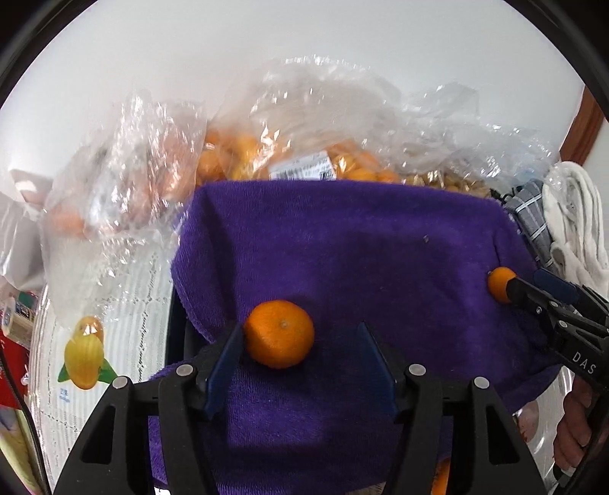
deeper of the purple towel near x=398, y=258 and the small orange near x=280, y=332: purple towel
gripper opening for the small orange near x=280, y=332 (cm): 3.9
